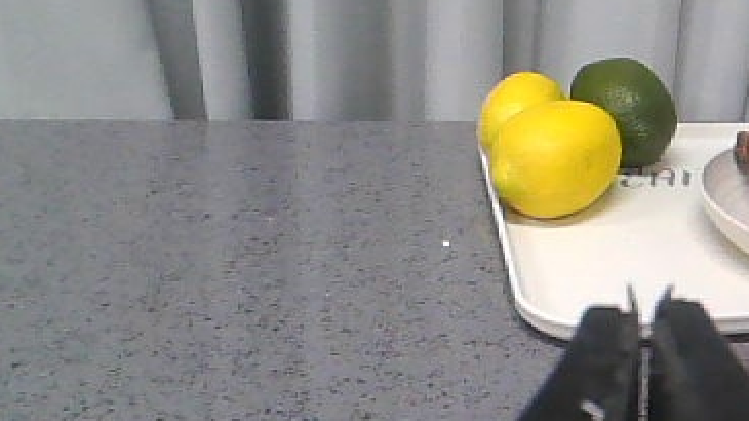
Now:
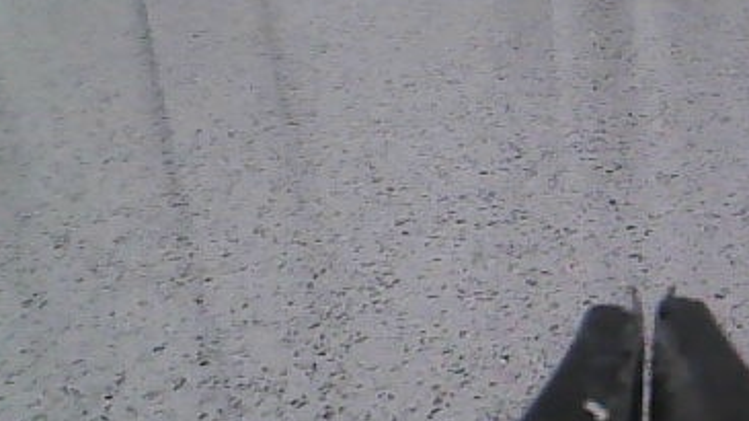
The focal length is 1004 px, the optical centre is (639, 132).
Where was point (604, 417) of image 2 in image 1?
on the gripper
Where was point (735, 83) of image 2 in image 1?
[383, 363]
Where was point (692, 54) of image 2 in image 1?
[344, 321]
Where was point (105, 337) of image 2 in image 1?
out of view
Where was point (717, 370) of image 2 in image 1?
on the gripper
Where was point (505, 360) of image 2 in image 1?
out of view
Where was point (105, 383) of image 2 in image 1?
out of view
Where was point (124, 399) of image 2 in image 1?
out of view
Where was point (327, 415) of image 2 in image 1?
out of view
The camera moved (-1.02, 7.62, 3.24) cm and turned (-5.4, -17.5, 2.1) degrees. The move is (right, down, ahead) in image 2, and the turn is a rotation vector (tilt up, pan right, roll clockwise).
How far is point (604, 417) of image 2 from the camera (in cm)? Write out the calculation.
In image 1: it moves with the camera, so can't triangulate
Depth ≈ 9.2 cm
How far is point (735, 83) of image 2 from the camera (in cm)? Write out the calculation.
In image 1: (383, 363)
Lens distortion: small
With the camera's turn undone = (383, 363) rotated by (5.4, 17.5, -2.1) degrees = (703, 263)
Disparity in y = 263 − 83 = 180 px
Pixels from centre = 263 − 132 = 131 px
Depth = (focal length × move down − pixels from centre × move ahead) / disparity = (1004 × 7.62 − 131 × 3.24) / 180 = (7650.48 − 424.44) / 180 = 7226.04 / 180 = 40.1 cm
